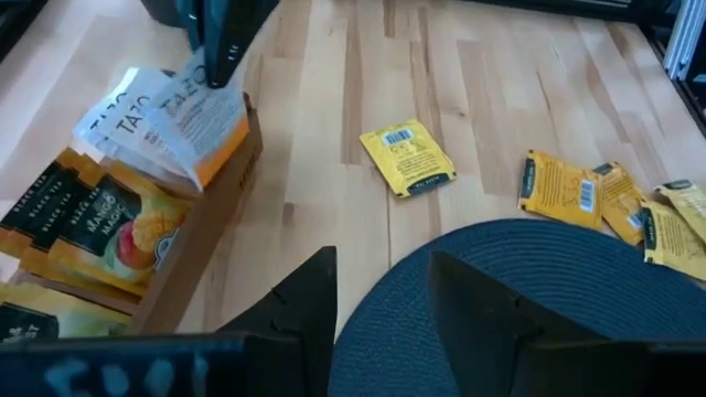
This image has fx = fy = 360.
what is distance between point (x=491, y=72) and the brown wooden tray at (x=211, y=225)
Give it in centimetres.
34.1 centimetres or so.
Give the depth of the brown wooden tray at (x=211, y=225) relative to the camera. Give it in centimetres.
It's about 25.1 centimetres away.
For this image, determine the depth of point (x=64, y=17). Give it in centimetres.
The depth is 36.5 centimetres.
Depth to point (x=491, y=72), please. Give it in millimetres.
Roughly 405 millimetres.
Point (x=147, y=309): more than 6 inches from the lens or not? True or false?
true
